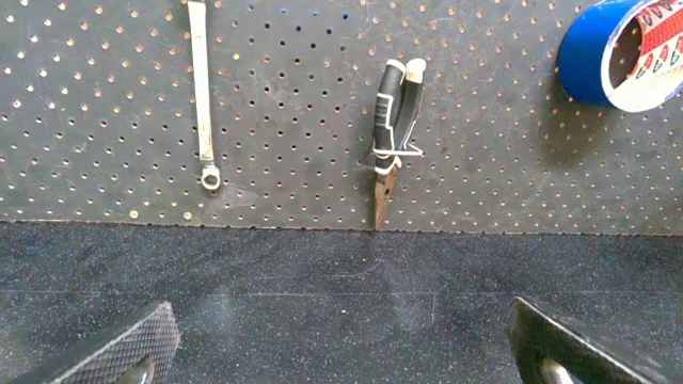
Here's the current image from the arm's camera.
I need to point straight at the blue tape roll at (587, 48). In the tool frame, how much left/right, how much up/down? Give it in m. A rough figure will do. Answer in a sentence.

The sideways and vertical offset from the gripper's axis to the blue tape roll at (587, 48) is 0.20 m right and 0.05 m up.

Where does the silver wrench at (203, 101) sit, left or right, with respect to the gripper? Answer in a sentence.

Measured against the claw, the silver wrench at (203, 101) lies left.

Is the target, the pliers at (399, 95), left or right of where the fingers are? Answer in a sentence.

The lateral correction needed for the pliers at (399, 95) is to the right.

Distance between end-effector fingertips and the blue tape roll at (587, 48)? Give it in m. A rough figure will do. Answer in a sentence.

The blue tape roll at (587, 48) lies roughly 0.33 m from the fingertips.

